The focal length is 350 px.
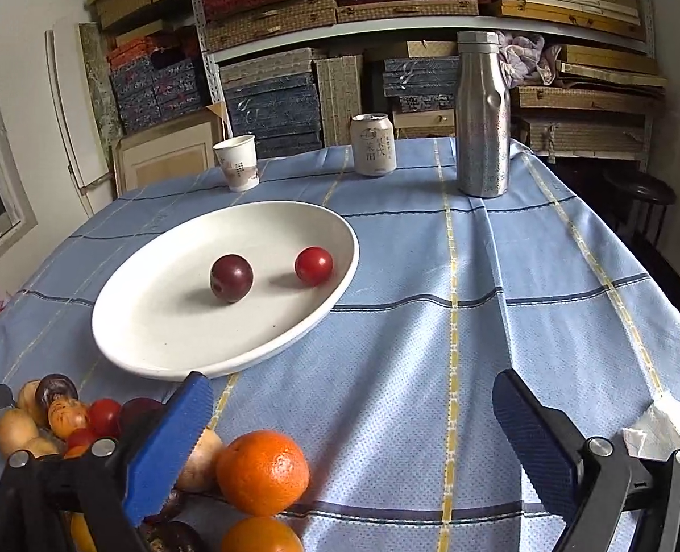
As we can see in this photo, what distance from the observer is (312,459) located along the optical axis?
7.03 inches

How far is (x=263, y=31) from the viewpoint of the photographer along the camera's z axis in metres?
1.082

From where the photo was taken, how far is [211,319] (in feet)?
0.927

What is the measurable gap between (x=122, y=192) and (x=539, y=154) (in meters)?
1.840

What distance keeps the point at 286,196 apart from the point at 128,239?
27.1cm

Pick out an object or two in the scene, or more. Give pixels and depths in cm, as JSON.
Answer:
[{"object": "white plate", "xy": [153, 326], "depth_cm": 28.4}, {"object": "paper cup", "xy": [237, 162], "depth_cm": 53.1}, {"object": "small red fruit", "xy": [314, 265], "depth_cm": 28.4}, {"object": "plum", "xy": [231, 278], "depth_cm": 28.1}]

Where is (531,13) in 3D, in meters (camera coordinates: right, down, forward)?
(0.676, -0.945, 0.849)

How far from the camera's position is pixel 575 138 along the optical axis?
1.054m

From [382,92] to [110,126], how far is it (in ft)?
4.392

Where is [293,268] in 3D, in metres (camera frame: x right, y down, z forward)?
(-0.044, -0.007, 0.329)

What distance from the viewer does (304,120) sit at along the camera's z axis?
4.347 feet

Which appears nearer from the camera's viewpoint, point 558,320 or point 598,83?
point 558,320

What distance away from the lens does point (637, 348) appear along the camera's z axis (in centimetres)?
17.8

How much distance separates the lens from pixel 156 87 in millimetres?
1322

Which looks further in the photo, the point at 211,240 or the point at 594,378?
the point at 211,240

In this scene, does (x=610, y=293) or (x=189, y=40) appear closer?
(x=610, y=293)

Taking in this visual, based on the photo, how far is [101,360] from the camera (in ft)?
0.875

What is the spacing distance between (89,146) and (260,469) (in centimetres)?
176.5
